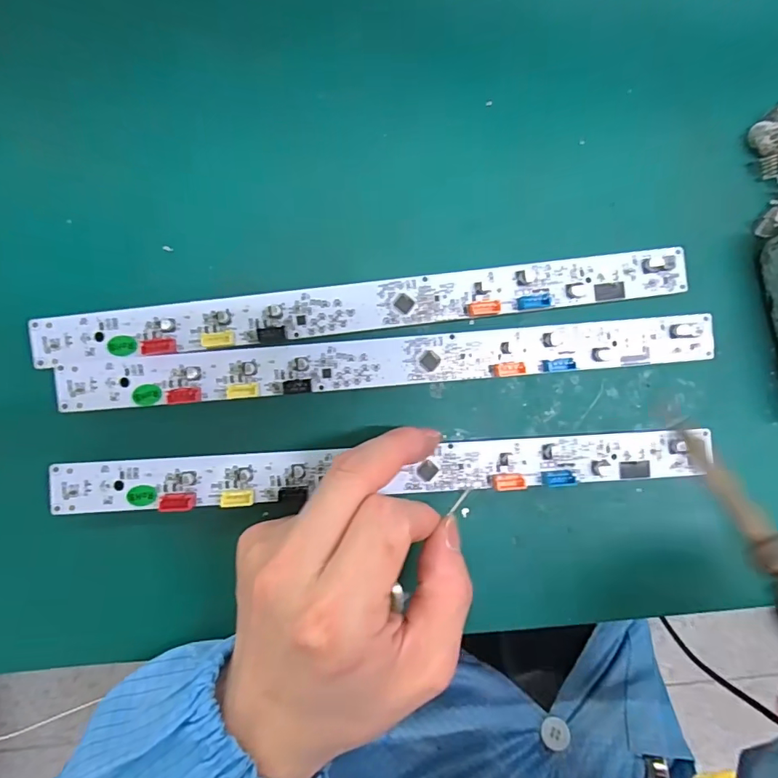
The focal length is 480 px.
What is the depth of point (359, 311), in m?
0.210
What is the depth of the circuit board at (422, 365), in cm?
21.4
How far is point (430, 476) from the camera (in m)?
0.207
